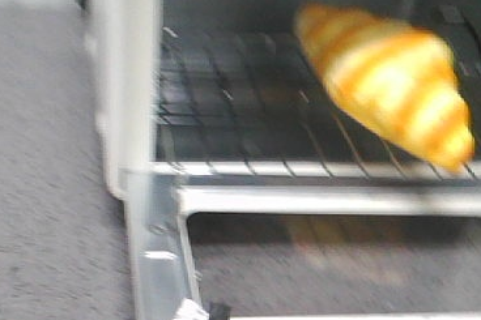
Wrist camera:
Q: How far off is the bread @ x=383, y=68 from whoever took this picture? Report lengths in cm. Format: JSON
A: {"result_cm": 38.0}
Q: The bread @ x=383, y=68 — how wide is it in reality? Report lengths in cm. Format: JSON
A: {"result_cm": 6.6}
